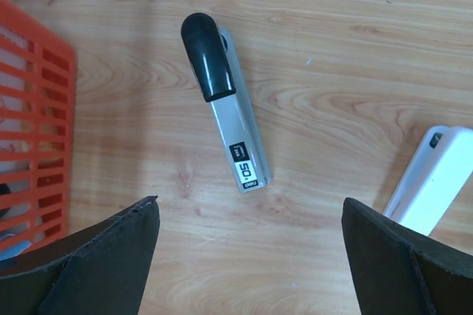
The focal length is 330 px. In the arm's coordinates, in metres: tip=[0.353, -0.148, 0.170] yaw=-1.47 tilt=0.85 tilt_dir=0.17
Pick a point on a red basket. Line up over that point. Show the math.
Red basket: pixel (1, 63)
Spot straight below the gripper: (260, 179)
Offset right in the image ≈ -0.165 m
Offset up in the image ≈ 0.077 m
Image right, in the arm's axes = (cos(yaw), sin(yaw)) = (cos(-1.47), sin(-1.47)) = (0.101, -0.995)
Image up, in the arm's axes = (-sin(yaw), cos(yaw)) = (0.995, 0.101)
Move = offset right * image right + offset up * image up = -0.165 * (0.101, -0.995) + 0.077 * (0.995, 0.101) = (0.060, 0.172) m
New position = tip + move = (0.353, -0.148) + (0.060, 0.172) = (0.413, 0.024) m
Distance to move = sqrt(0.060^2 + 0.172^2) = 0.182 m
Lined up to begin with (within 0.02 m)? 0.182 >= 0.02, so no
